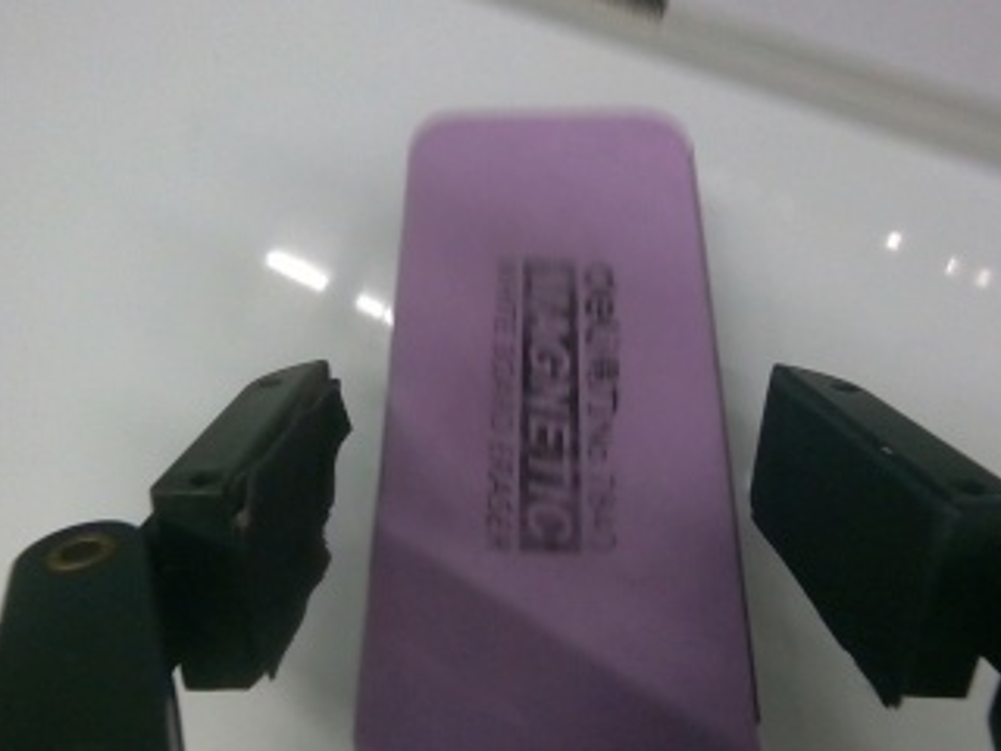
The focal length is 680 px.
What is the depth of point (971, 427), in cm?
12.8
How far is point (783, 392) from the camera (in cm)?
8.4
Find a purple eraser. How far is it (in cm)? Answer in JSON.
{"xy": [555, 639], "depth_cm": 7.6}
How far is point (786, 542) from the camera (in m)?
0.08
